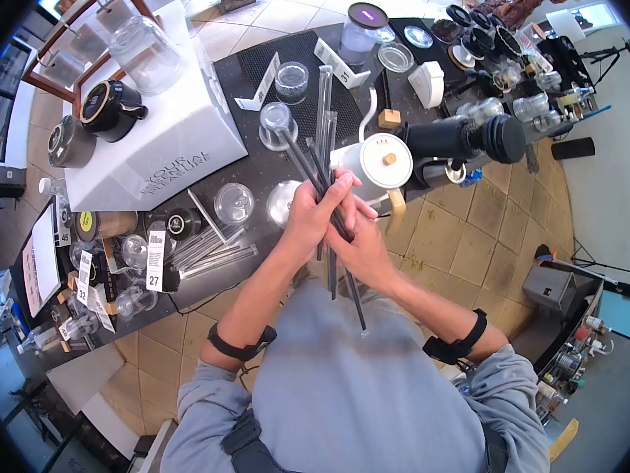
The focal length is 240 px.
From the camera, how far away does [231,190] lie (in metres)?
0.550

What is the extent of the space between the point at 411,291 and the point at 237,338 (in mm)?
260

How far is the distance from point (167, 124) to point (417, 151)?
54.6 centimetres

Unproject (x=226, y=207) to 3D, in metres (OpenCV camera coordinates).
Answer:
(-0.213, -0.070, 0.559)

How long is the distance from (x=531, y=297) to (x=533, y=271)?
0.274 m

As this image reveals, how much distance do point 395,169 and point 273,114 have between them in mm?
268

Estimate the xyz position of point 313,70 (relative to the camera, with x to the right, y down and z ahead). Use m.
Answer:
(-0.007, -0.463, 0.565)

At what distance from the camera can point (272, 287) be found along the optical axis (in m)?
0.324

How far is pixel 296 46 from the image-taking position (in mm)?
546

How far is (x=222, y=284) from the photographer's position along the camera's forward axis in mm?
594

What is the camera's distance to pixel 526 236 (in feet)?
5.627

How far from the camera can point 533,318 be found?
5.989 feet

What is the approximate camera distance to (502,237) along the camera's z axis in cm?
169.6

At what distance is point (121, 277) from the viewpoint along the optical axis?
54.9cm

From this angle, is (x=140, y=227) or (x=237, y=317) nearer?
(x=237, y=317)

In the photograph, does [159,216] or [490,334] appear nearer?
[490,334]

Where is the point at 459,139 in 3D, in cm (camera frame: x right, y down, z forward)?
(27.9, -19.2, 38.6)

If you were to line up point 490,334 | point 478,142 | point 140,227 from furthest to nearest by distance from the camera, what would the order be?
point 140,227, point 478,142, point 490,334

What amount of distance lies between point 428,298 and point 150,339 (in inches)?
73.25

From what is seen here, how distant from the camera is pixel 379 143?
0.411 m

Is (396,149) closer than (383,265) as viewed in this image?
No

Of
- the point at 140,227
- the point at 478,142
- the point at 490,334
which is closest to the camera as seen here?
the point at 490,334

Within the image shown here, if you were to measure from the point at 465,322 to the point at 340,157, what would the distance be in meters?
0.422
